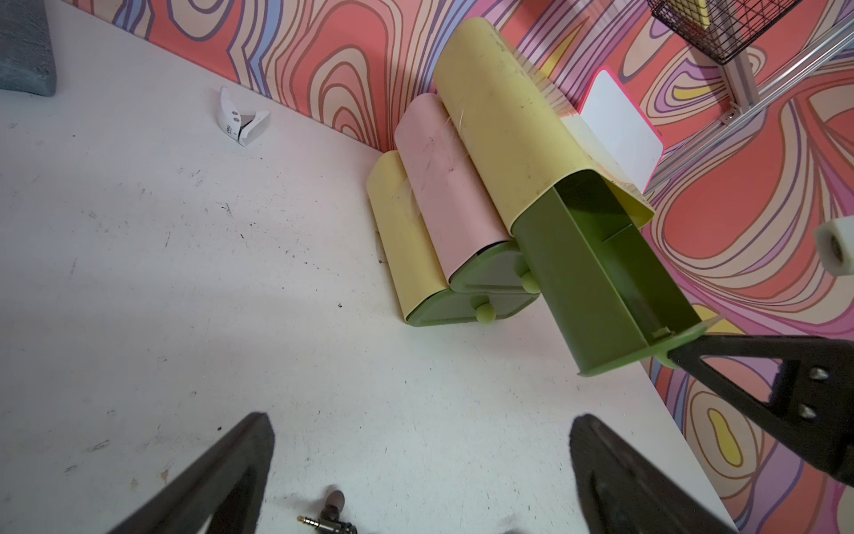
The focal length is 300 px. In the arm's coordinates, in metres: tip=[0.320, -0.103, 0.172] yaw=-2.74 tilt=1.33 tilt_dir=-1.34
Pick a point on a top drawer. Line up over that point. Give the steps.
Top drawer: pixel (601, 277)
Where the gripper would land: (284, 512)
Gap right in the picture: about 0.102 m
Gap up in the picture: about 0.088 m
Picture right, in the arm's axes = (cos(yaw), sin(yaw)) = (cos(-2.74), sin(-2.74)) = (-0.920, -0.391)
Picture up, in the arm's axes = (-sin(yaw), cos(yaw)) = (0.391, -0.920)
Move = gap right * picture right + gap up * picture up = 0.102 * (-0.920, -0.391) + 0.088 * (0.391, -0.920) = (-0.059, -0.121) m
Goal = tip + move = (0.320, -0.103) + (-0.059, -0.121) = (0.261, -0.224) m
Length of the move = sqrt((-0.059)^2 + (-0.121)^2) = 0.135 m
Lined up already (within 0.02 m)? 0.135 >= 0.02, so no
